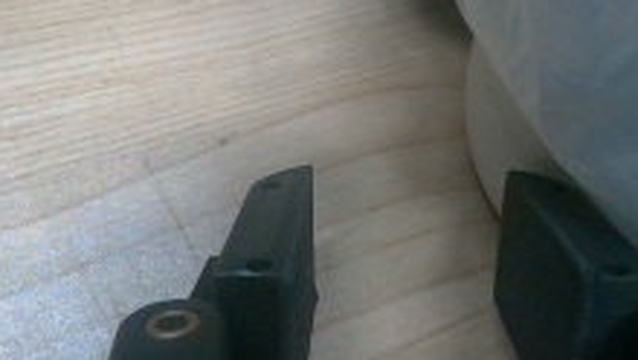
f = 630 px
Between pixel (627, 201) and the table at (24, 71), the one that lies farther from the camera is the table at (24, 71).
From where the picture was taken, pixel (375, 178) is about 4.9 inches away.
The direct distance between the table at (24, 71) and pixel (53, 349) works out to 2.2 inches.
